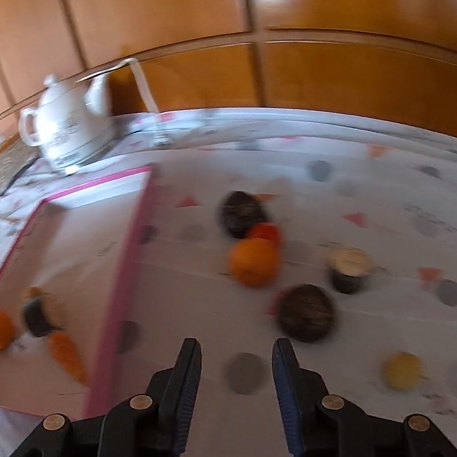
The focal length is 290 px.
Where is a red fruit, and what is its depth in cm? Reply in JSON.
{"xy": [266, 232], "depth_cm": 24.8}
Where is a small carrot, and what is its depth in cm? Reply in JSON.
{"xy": [67, 355], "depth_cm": 19.2}
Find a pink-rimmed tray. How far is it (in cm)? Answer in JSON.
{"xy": [121, 279], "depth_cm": 22.3}
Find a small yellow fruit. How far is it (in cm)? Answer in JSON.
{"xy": [402, 370], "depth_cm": 15.8}
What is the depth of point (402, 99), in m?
0.33
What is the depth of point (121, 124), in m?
0.51
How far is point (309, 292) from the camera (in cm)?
20.3
